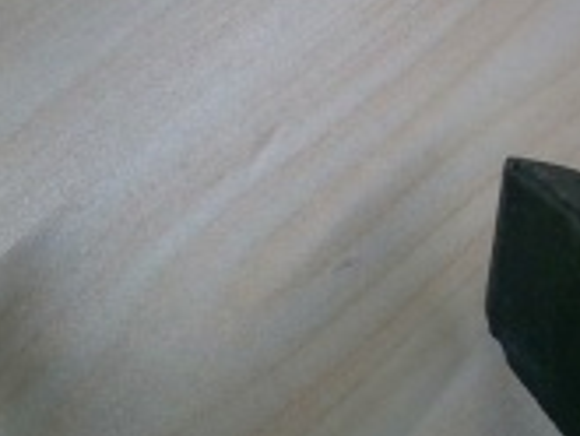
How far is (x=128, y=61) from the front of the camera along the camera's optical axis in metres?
0.12

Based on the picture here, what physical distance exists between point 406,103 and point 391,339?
38mm

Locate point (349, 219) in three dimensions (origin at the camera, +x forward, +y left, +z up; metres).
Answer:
(0.120, -0.009, 0.000)

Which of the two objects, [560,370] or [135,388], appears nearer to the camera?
[560,370]

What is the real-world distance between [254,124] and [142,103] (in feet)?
0.06

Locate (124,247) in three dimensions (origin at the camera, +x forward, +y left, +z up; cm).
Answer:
(11.3, 2.5, -0.4)

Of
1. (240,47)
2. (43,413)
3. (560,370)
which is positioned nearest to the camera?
(560,370)

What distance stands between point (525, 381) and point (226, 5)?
2.95 inches

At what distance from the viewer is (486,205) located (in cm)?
12.4

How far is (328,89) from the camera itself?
0.13 meters

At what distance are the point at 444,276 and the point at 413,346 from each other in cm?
1.2

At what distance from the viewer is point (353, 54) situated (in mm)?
129

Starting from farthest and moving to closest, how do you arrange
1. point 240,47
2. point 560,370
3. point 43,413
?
point 240,47 > point 43,413 > point 560,370

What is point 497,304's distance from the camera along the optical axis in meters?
0.11

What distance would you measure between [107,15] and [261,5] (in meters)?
0.03

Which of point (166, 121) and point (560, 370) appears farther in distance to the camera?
point (166, 121)

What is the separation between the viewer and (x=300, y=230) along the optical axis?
118 mm

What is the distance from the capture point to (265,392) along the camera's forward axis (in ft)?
0.36

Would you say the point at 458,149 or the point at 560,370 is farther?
the point at 458,149

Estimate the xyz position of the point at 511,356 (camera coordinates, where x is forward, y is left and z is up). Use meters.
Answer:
(0.112, -0.029, -0.019)

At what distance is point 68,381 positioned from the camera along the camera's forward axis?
0.11m

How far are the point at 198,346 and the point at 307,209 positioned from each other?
0.03 metres

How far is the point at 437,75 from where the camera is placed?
0.427 feet
